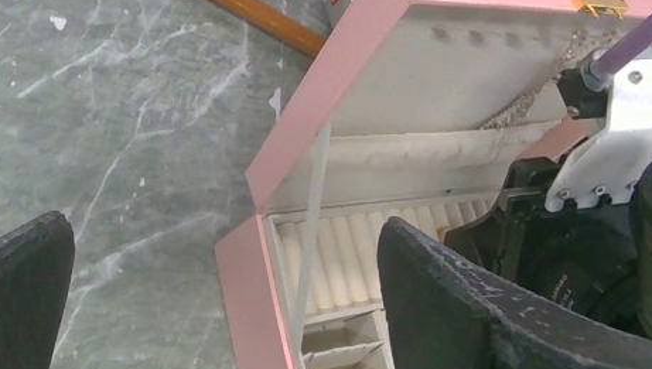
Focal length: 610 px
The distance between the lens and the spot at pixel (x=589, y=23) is 329 mm.
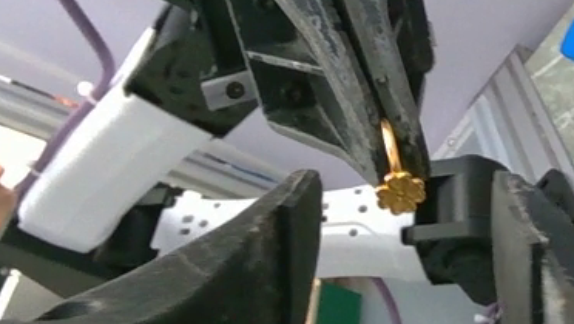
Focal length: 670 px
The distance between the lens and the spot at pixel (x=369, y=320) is 796 mm.
